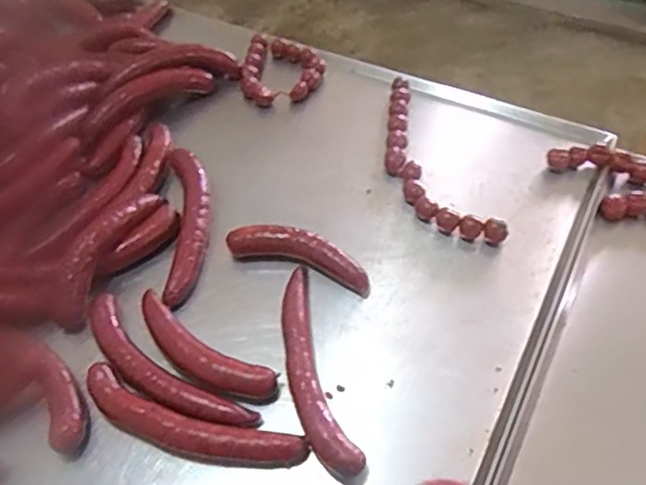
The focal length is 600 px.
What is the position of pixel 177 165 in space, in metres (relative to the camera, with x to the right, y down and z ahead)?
(-0.240, -0.125, 0.982)

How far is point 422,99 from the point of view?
3.571 ft

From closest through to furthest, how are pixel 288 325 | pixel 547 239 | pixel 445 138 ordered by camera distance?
pixel 288 325
pixel 547 239
pixel 445 138

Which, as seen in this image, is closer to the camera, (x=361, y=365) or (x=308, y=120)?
(x=361, y=365)

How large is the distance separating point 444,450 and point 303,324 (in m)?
0.231

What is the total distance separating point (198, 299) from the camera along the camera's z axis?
0.863 metres

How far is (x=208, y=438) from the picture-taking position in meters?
0.693

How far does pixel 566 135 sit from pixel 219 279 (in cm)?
62.5

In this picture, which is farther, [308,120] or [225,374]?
[308,120]

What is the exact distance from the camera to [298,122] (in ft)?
3.582

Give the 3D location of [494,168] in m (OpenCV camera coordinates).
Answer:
(0.279, -0.119, 0.997)

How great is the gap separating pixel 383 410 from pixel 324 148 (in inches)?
18.85

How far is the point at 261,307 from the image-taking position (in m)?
0.883

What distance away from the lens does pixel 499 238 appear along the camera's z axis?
0.881 m

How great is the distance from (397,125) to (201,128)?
1.128 ft

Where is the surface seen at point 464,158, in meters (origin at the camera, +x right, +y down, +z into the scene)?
(0.234, -0.138, 1.009)

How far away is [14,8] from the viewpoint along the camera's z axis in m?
1.223

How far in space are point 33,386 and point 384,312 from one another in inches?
18.51

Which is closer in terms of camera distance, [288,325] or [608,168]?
[288,325]

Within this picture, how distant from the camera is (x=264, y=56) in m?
1.210

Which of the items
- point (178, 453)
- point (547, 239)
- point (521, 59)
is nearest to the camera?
point (178, 453)

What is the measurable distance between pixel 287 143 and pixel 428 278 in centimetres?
36.1

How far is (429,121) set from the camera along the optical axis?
1.049 meters
